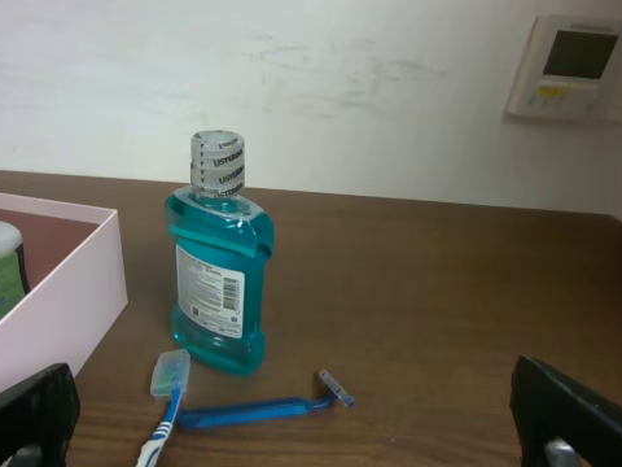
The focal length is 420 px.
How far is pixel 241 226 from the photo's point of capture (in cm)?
24.9

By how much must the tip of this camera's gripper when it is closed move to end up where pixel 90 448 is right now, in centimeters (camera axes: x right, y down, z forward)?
(-12.8, 9.7, 15.2)

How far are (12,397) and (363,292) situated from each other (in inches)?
14.79

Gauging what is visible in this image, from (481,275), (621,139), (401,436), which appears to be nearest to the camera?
(401,436)

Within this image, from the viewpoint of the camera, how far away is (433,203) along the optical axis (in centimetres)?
66.5

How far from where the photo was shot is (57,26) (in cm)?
49.5

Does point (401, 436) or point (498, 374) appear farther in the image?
point (498, 374)

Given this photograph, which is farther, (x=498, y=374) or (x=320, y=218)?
(x=320, y=218)

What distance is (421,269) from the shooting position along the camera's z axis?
1.598ft

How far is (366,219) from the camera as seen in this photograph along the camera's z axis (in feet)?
1.895

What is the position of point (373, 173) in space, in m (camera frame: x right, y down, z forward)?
(0.092, -0.090, 0.634)

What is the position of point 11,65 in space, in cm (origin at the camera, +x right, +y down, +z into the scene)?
(-38.8, -21.8, 51.0)

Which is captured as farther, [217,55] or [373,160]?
[373,160]

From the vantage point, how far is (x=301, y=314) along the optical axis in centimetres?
38.7

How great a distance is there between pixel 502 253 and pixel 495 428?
0.935 feet

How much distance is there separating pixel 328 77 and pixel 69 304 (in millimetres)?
428

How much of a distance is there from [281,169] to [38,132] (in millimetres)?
346

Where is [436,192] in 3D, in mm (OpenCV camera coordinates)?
(190, -63, 659)

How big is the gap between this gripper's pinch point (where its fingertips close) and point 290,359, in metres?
0.249

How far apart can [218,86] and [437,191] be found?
14.12 inches

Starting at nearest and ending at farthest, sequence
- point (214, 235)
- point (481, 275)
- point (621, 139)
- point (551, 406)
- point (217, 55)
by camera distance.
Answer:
point (551, 406) → point (214, 235) → point (481, 275) → point (217, 55) → point (621, 139)

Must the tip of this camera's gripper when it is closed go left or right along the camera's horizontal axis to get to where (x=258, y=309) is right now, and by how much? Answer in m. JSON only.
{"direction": "left", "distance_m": 0.029}

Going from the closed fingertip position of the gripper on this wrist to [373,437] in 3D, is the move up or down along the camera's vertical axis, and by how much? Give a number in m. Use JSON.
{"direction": "down", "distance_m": 0.102}

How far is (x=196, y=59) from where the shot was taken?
1.738 ft

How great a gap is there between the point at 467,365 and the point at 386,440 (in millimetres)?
112

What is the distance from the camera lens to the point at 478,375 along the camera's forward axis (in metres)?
0.350

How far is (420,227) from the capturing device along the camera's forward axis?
57.9cm
